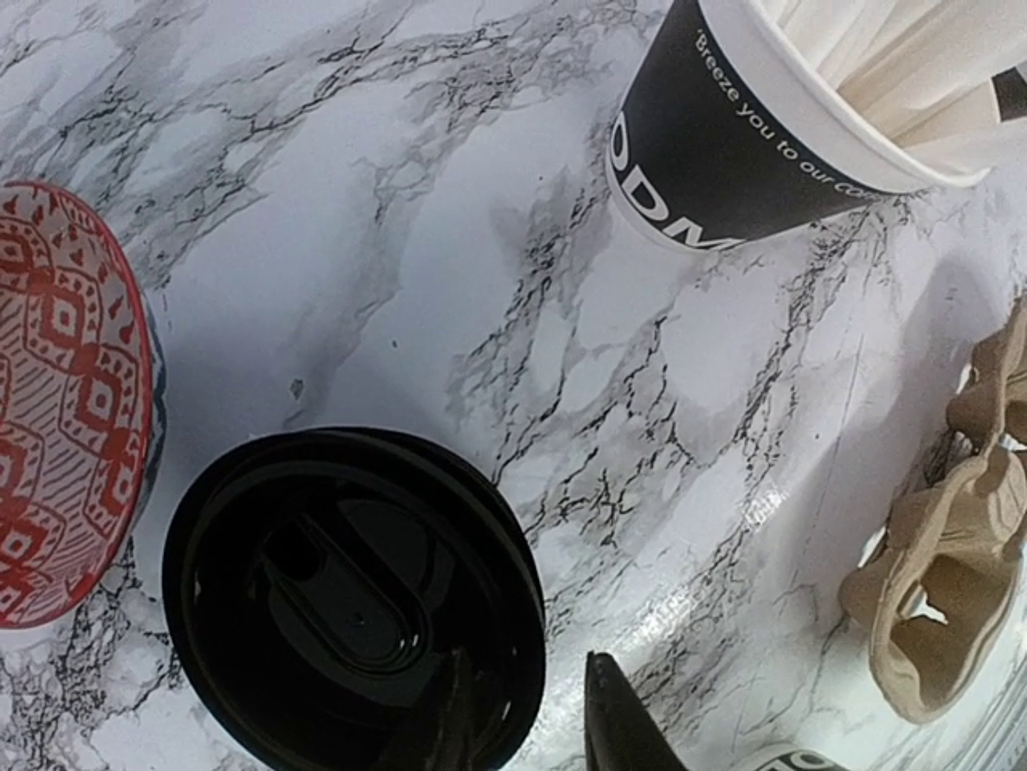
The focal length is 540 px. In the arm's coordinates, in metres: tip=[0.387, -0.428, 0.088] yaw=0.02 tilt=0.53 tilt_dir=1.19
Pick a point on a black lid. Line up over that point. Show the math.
Black lid: at (340, 561)
Where the gripper would land: (506, 634)
Gap right in the image ≈ -0.040 m
Gap up in the image ≈ 0.014 m
Image right, in the arm's axes = (cos(yaw), sin(yaw)) = (cos(0.02), sin(0.02)) = (1.000, 0.020)
Image up, in the arm's axes = (-sin(yaw), cos(yaw)) = (-0.020, 1.000)
Move = gap right · image right + gap up · image up = -0.040 · (1.000, 0.020) + 0.014 · (-0.020, 1.000) = (-0.040, 0.013) m
Goal = tip + move = (0.387, -0.428) + (-0.040, 0.013) = (0.347, -0.415) m
Length of the move = √((-0.040)² + 0.013²) = 0.042 m
Lined up before the move (within 0.02 m)? 0.042 ≥ 0.02, so no
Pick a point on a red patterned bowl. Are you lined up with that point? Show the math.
Red patterned bowl: at (76, 357)
Where the gripper would land: (506, 634)
Gap right in the image ≈ -0.135 m
Gap up in the image ≈ 0.071 m
Image right, in the arm's axes = (cos(yaw), sin(yaw)) = (cos(0.02), sin(0.02)) = (1.000, 0.020)
Image up, in the arm's axes = (-sin(yaw), cos(yaw)) = (-0.020, 1.000)
Move = gap right · image right + gap up · image up = -0.135 · (1.000, 0.020) + 0.071 · (-0.020, 1.000) = (-0.136, 0.068) m
Goal = tip + move = (0.387, -0.428) + (-0.136, 0.068) = (0.251, -0.360) m
Length of the move = √((-0.136)² + 0.068²) = 0.152 m
Lined up (within 0.02 m)? 0.152 ≥ 0.02, so no
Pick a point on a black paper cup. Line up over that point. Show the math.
Black paper cup: at (735, 148)
Where the gripper would land: (506, 634)
Gap right in the image ≈ 0.050 m
Gap up in the image ≈ 0.109 m
Image right, in the arm's axes = (cos(yaw), sin(yaw)) = (cos(0.02), sin(0.02)) = (1.000, 0.020)
Image up, in the arm's axes = (-sin(yaw), cos(yaw)) = (-0.020, 1.000)
Move = gap right · image right + gap up · image up = 0.050 · (1.000, 0.020) + 0.109 · (-0.020, 1.000) = (0.048, 0.110) m
Goal = tip + move = (0.387, -0.428) + (0.048, 0.110) = (0.435, -0.318) m
Length of the move = √(0.048² + 0.110²) = 0.120 m
Lined up before the move (within 0.02 m)? 0.120 ≥ 0.02, so no
